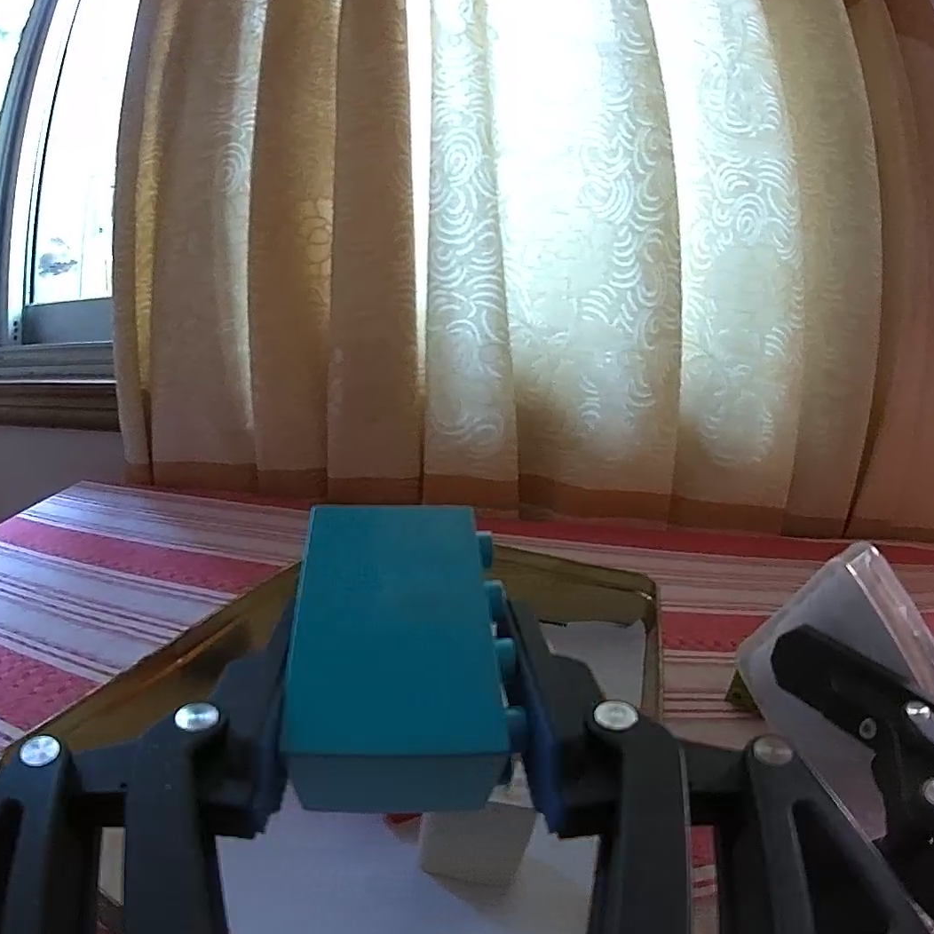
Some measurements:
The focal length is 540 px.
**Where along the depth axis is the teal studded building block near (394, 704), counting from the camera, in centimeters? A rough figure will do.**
8 centimeters.

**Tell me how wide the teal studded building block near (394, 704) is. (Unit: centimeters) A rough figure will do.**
4 centimeters.

